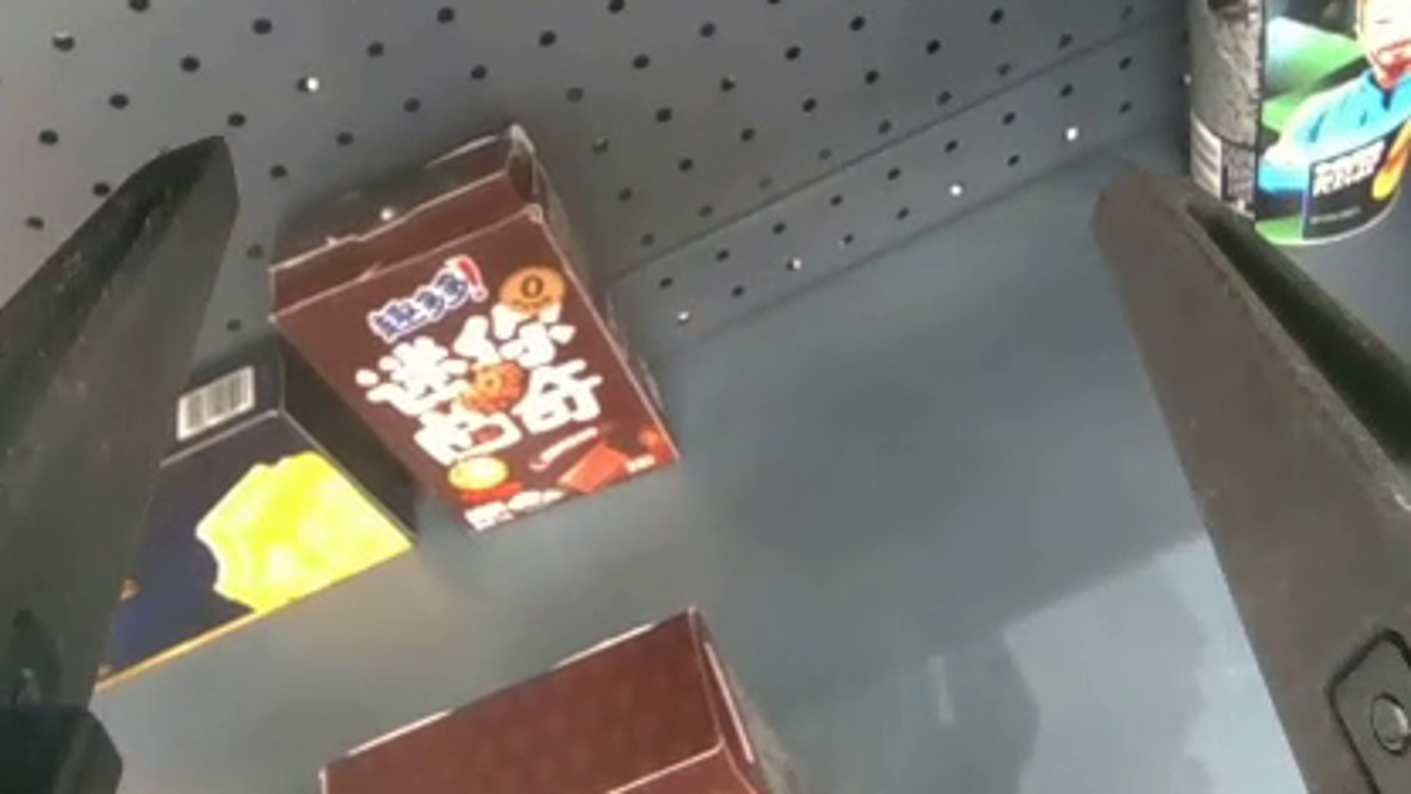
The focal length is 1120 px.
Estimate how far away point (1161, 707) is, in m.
0.328
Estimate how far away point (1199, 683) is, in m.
0.328
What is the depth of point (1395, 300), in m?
0.383
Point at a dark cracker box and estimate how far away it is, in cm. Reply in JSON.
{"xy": [625, 741], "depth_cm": 21.9}
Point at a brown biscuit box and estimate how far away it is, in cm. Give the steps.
Position in the image: (435, 307)
Edges: (349, 406), (589, 287)
Size in the image = √((589 − 349)² + (406 − 287)²) = 268 px
Actual size ≈ 9.4 cm
Distance from the camera = focal length × actual size / size in the image = 1120 × 9.4 / 268 = 39.3 cm
